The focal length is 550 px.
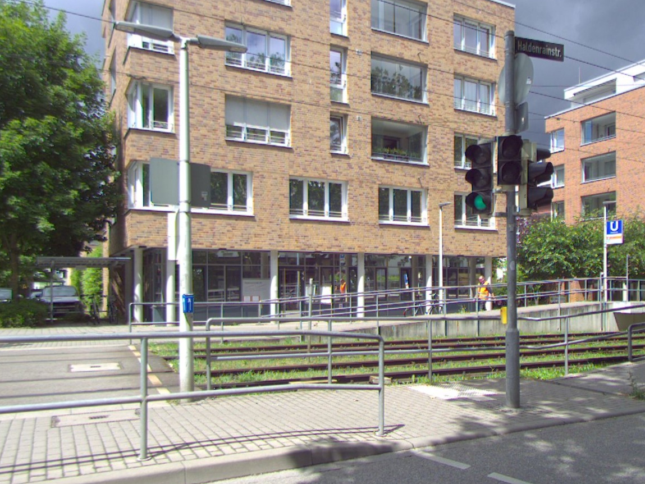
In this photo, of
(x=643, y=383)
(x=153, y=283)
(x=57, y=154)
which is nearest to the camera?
(x=643, y=383)

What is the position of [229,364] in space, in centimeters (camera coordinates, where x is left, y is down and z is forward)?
(165, 210, 985)

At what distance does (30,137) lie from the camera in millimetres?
19008

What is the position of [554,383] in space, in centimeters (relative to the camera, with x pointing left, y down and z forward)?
(-328, 191, 755)

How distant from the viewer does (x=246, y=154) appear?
22.0 meters

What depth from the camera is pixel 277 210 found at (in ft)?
73.6

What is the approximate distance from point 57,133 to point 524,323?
17239 mm

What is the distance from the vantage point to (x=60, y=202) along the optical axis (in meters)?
20.4

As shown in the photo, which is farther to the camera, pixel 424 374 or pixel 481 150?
pixel 424 374

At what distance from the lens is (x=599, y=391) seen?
7.09 metres

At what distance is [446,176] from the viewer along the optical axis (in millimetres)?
26392

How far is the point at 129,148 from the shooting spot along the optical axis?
20117mm

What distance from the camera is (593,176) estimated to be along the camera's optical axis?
4028 cm

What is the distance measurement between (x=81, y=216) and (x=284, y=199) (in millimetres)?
7431

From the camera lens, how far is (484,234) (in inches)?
1071

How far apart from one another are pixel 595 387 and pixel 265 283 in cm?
1684

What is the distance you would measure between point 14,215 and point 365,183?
13.3 m

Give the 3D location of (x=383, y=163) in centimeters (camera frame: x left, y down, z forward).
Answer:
(-274, -333, 2480)

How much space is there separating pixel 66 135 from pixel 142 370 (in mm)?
14234

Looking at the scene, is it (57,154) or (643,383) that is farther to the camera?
(57,154)

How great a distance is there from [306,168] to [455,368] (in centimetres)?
1472

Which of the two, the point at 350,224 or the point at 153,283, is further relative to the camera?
the point at 350,224

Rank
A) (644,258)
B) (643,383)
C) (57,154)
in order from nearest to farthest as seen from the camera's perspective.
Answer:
(643,383)
(57,154)
(644,258)
